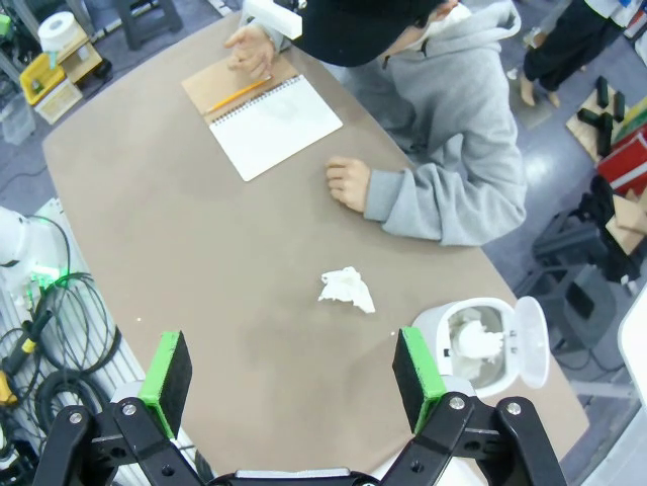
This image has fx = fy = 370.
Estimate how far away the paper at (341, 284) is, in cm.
58.5
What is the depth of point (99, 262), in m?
0.582
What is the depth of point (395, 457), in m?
0.534
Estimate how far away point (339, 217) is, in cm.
61.9
